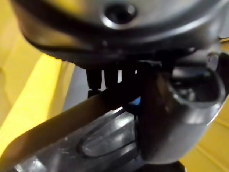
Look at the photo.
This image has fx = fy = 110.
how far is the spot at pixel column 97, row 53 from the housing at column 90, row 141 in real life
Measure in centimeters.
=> 6.2
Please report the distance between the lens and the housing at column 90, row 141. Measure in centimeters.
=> 7.8
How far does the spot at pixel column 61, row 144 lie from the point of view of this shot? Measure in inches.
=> 2.9
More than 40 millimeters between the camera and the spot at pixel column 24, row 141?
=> yes
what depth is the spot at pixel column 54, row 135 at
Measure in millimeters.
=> 77
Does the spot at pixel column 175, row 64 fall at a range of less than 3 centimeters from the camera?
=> no
